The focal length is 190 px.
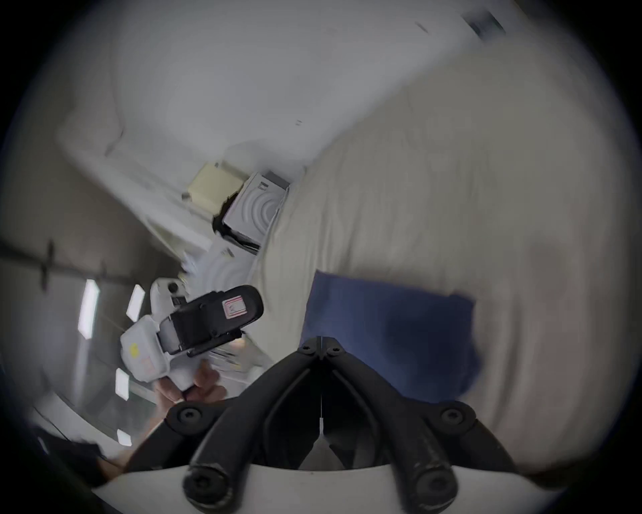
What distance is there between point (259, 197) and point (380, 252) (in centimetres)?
145.1

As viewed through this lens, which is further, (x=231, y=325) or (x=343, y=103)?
(x=343, y=103)

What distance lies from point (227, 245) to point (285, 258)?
2.842 ft

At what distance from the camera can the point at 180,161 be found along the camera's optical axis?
5.665ft

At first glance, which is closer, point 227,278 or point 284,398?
point 284,398

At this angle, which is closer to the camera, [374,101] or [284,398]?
[284,398]

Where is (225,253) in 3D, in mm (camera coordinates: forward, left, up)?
(1280, 694, 31)

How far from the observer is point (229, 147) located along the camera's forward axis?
143.9 cm

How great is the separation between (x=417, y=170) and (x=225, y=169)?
209.8 cm

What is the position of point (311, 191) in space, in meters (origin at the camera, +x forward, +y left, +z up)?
(0.700, 0.036, 0.252)

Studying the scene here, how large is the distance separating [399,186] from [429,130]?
11.9 centimetres

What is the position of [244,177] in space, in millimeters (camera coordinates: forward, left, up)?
(1822, 815, 859)

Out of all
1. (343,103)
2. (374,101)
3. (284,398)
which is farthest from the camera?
(343,103)

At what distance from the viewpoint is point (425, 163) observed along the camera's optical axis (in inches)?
8.78

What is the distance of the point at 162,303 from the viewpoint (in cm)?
16.5

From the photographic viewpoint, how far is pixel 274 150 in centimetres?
139.3

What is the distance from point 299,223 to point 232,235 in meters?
0.980

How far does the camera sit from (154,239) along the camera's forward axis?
298.4cm

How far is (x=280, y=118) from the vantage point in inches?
42.49

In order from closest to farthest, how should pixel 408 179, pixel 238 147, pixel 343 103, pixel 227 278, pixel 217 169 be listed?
pixel 408 179
pixel 343 103
pixel 227 278
pixel 238 147
pixel 217 169

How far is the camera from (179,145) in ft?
4.755

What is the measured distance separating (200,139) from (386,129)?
1851mm

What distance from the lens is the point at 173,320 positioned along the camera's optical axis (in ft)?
0.454
